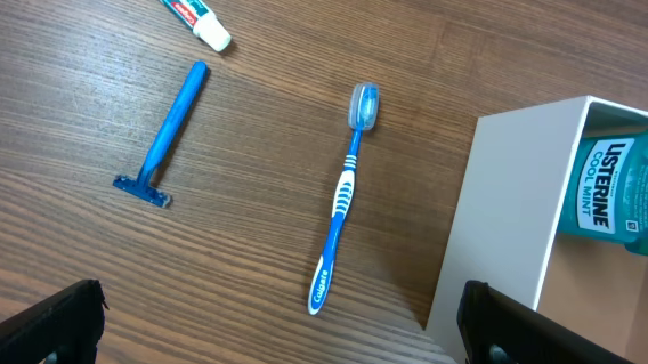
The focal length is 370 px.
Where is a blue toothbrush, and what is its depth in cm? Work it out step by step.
Pixel: (365, 96)
Edges: (319, 309), (368, 84)
Apparent size = sqrt((368 - 319)^2 + (309 - 84)^2) = 230 px
Physical size ≈ 17.7 cm
Depth = focal length * physical size / apparent size = 370 * 17.7 / 230 = 28.5 cm
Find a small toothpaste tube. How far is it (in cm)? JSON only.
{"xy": [203, 17], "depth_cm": 26.8}
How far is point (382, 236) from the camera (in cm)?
30.1
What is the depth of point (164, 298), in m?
0.287
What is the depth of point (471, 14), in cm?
30.8
